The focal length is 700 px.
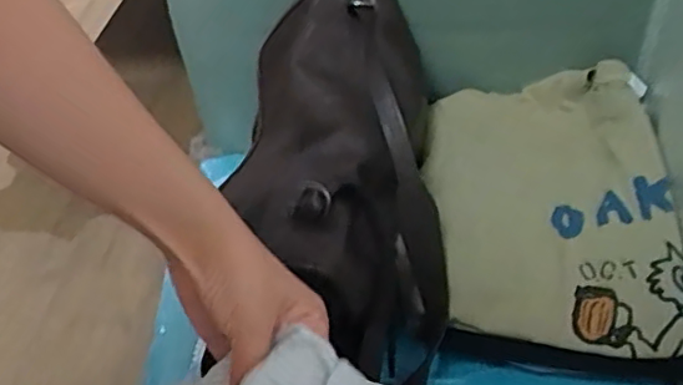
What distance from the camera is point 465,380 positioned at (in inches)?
23.69

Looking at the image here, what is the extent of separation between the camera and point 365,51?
608mm

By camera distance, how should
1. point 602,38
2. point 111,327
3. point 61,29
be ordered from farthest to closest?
point 111,327 > point 602,38 > point 61,29

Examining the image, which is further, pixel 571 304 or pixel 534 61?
pixel 534 61

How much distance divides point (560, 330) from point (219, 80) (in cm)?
49.7

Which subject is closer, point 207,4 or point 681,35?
point 681,35

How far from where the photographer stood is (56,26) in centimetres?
33.0

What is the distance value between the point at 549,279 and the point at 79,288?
3.014 feet

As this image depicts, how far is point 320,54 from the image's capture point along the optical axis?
2.033 ft

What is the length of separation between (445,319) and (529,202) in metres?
0.145

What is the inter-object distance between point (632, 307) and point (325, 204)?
28.6cm

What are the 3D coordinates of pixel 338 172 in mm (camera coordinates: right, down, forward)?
(-2, -14, 494)

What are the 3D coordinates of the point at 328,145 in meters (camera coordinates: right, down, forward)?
(-0.010, -0.036, 0.527)

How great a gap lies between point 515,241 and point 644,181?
0.126 m

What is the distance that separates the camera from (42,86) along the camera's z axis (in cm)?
34.0

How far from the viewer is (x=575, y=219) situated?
0.631m

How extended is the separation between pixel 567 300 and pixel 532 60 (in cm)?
25.6

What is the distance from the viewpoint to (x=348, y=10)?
626 millimetres

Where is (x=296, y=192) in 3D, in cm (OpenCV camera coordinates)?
(-3.2, 0.0, 49.5)

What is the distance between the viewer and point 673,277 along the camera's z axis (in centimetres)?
57.4

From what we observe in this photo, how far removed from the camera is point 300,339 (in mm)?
376

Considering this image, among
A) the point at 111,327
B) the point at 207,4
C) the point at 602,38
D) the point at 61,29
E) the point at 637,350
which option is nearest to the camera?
the point at 61,29

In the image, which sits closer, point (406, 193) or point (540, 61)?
point (406, 193)
